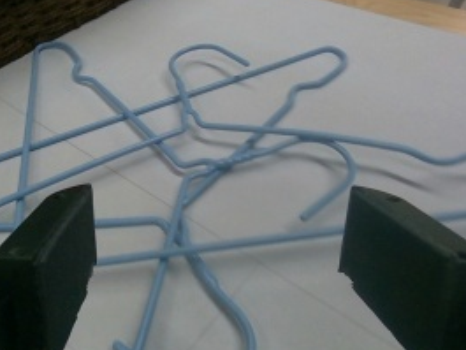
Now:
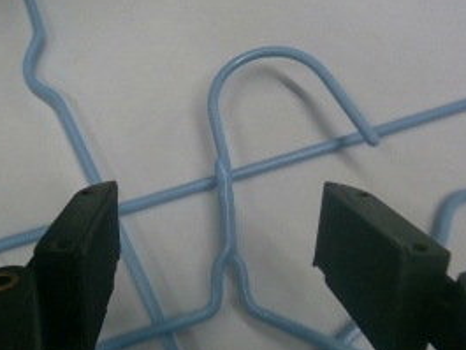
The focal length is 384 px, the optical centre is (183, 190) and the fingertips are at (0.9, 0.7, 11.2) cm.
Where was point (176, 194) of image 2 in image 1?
[158, 105]
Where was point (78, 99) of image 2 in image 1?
[102, 81]
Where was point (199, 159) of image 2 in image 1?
[168, 93]
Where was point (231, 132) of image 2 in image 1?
[182, 81]
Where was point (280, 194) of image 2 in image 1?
[211, 99]
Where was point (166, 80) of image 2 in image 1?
[146, 69]
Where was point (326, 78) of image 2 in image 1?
[225, 51]
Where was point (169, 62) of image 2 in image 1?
[147, 63]
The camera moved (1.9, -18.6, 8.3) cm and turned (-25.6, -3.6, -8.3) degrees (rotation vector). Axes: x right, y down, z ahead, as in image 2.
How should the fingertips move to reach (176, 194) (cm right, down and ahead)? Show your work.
In image 1: (158, 105)
Lens distortion: small
Without the rotation = (158, 105) rotated by (25.6, 3.6, 8.3) degrees = (210, -112)
Parallax in y = -112 − 194 = -306 px
Pixels from centre = -112 − 190 = -302 px
Depth = (focal length × move down − pixels from centre × move ahead) / parallax = (384 × (-18.6) − (-302) × 8.3) / (-306) = (-7142.4 − (-2506.6)) / (-306) = -4635.8 / (-306) = 15.1 cm
Right of the camera = (x − centre x) × depth / focal length = (176 − 183) × 15.1 / 384 = -0.3 cm
Down from the camera = (y − centre y) × depth / focal length = (194 − 190) × 15.1 / 384 = 0.2 cm
Offset = (right, down, depth) − fingertips = (-0.3, 0.2, 15.1) − (0.9, 0.7, 11.2) = (-1.2, -0.5, 3.9) cm
Between the fingers? no
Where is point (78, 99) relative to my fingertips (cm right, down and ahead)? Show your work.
In image 1: (102, 81)
Lens distortion: small
Without the rotation = (102, 81) rotated by (25.6, 3.6, 8.3) degrees = (144, -159)
Parallax in y = -159 − 99 = -258 px
Pixels from centre = -159 − 190 = -349 px
Depth = (focal length × move down − pixels from centre × move ahead) / parallax = (384 × (-18.6) − (-349) × 8.3) / (-258) = (-7142.4 − (-2896.7)) / (-258) = -4245.7 / (-258) = 16.5 cm
Right of the camera = (x − centre x) × depth / focal length = (78 − 183) × 16.5 / 384 = -4.5 cm
Down from the camera = (y − centre y) × depth / focal length = (99 − 190) × 16.5 / 384 = -3.9 cm
Offset = (right, down, depth) − fingertips = (-4.5, -3.9, 16.5) − (0.9, 0.7, 11.2) = (-5.4, -4.6, 5.3) cm
Between the fingers? no
